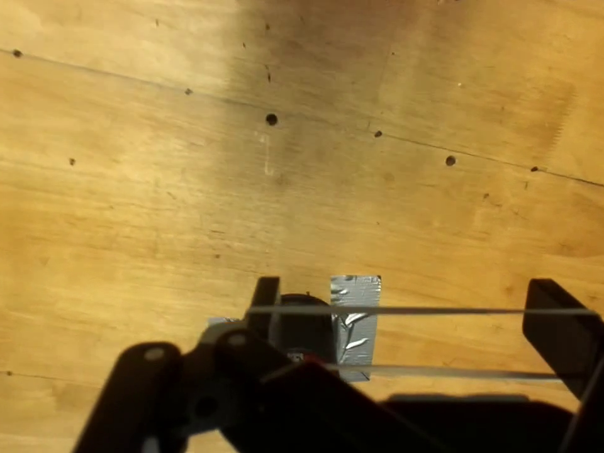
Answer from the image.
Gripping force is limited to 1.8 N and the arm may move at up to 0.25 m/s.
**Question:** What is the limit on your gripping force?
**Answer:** 1.8 N

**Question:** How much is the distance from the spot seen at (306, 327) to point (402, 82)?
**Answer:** around 22.8 cm

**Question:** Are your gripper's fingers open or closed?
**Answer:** Open

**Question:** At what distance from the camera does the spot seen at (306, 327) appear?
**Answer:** around 42.1 cm

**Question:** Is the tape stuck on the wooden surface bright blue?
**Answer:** No, the tape on the wooden surface is silver-grey.

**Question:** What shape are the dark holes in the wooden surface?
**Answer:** Small and round

